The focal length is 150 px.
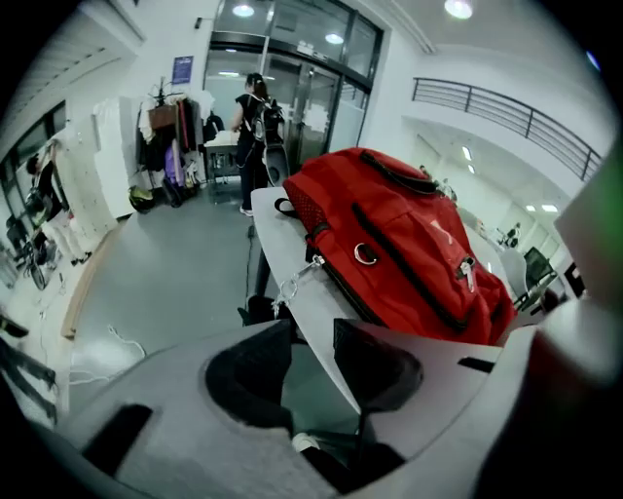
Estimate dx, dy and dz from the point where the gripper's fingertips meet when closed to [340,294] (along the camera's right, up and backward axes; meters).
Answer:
(0.023, 0.003, -0.050)

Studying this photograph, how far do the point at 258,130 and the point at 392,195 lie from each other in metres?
1.404

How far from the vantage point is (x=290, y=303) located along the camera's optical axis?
0.148m

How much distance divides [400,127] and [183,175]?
17.307ft

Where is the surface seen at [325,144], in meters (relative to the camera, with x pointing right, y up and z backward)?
(0.298, 2.446, -3.003)

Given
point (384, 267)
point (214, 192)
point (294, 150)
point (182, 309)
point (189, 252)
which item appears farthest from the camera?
point (294, 150)

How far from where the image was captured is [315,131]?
105.55 inches

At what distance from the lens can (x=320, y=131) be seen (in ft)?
8.968

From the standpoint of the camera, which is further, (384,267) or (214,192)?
(214,192)

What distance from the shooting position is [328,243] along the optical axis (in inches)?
6.92

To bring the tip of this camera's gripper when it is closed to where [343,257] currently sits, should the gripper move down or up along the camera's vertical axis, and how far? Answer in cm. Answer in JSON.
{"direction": "up", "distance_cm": 4.4}

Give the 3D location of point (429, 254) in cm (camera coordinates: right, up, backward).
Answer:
(13.3, -0.6, -14.3)

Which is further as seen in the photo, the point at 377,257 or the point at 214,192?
the point at 214,192

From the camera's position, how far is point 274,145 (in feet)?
3.959

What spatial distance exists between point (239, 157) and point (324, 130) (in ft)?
8.332

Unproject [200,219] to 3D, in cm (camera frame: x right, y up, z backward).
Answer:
(-131.2, 34.8, -145.5)

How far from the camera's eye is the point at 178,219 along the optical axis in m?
1.378

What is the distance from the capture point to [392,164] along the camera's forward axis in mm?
165

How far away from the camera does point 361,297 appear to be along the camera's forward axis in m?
0.144

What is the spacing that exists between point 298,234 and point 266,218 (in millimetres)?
71

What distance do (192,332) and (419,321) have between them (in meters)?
1.095

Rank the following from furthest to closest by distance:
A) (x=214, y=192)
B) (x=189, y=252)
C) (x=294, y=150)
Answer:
(x=294, y=150)
(x=214, y=192)
(x=189, y=252)

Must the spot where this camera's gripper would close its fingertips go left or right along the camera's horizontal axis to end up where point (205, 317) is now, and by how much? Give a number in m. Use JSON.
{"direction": "left", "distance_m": 0.689}

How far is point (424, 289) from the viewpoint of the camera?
13.7 cm

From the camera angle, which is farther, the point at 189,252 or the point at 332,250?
the point at 189,252

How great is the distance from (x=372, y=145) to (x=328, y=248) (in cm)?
435.3

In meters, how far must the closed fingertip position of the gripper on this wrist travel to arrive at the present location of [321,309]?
0.038
